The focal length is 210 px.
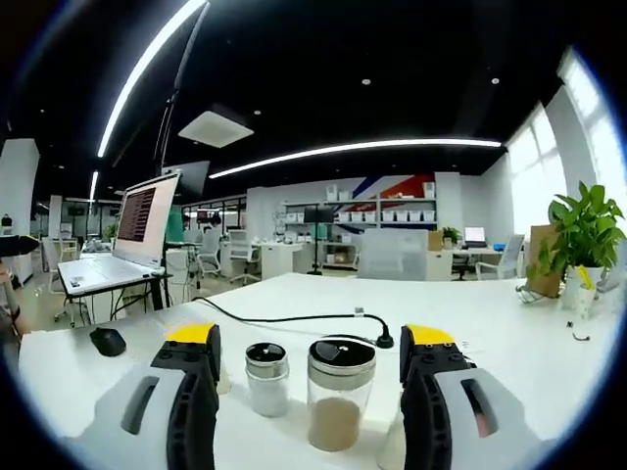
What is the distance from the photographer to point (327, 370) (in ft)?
0.389

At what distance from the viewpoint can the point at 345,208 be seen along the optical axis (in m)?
5.316

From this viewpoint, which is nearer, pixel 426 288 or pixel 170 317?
pixel 170 317

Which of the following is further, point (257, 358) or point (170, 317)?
point (170, 317)

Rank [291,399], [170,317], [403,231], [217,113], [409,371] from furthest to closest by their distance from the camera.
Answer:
1. [217,113]
2. [403,231]
3. [170,317]
4. [291,399]
5. [409,371]

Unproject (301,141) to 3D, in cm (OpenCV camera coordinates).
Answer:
(-19.5, -177.4, 366.8)

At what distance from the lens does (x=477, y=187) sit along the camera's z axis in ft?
12.122

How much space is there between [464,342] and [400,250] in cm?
100.1

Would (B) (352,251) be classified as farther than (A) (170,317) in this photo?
Yes

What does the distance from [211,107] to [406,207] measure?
14.888ft

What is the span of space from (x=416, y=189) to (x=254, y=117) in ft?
13.042

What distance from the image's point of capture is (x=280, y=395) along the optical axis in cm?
17.3

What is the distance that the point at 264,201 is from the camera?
5.473 meters

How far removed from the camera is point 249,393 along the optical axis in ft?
0.674

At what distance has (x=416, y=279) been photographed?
1.122 m

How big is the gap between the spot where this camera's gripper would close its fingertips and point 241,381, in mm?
216

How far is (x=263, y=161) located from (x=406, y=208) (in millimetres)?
3481

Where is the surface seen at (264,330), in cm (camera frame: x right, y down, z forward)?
(-10.4, 21.2, 41.1)

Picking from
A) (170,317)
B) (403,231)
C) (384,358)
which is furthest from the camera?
(403,231)

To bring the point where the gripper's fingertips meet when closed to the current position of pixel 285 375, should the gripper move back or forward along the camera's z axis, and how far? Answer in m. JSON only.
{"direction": "forward", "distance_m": 0.051}

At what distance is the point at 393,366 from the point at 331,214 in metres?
3.753

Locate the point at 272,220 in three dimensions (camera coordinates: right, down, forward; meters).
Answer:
(-1.031, -0.360, 5.451)

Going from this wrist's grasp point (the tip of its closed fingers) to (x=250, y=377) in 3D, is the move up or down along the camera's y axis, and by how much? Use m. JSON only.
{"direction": "down", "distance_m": 0.095}

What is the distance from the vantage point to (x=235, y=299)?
608 mm

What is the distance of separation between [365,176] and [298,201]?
191.4cm

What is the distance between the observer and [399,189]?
474.7cm

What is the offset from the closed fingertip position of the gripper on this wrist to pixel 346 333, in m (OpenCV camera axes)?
(0.063, 0.156, 0.271)
